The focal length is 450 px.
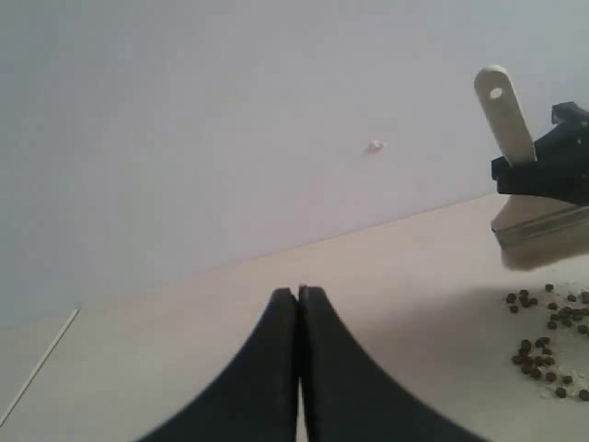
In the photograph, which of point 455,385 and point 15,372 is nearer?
point 455,385

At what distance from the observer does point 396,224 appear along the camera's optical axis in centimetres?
69.7

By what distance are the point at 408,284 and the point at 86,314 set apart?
19.40 inches

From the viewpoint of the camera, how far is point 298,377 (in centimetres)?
9.9

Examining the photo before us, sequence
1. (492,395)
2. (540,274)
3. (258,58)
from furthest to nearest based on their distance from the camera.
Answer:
1. (258,58)
2. (540,274)
3. (492,395)

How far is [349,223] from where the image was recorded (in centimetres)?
69.8

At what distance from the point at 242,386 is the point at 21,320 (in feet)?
2.622

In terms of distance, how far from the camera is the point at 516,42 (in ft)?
1.963

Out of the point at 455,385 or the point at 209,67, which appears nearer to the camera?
the point at 455,385

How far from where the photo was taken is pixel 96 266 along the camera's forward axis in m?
0.699

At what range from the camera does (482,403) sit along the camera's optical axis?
358 millimetres

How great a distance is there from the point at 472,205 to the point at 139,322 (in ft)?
1.683

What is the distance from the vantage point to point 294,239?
27.67 inches

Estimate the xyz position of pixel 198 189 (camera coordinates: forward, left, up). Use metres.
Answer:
(0.656, 0.137, 0.016)

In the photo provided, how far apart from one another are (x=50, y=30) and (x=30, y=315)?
0.442 metres

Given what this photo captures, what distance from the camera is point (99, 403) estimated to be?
49.4cm

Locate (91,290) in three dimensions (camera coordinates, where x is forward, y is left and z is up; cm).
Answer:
(71.7, 31.6, -14.1)
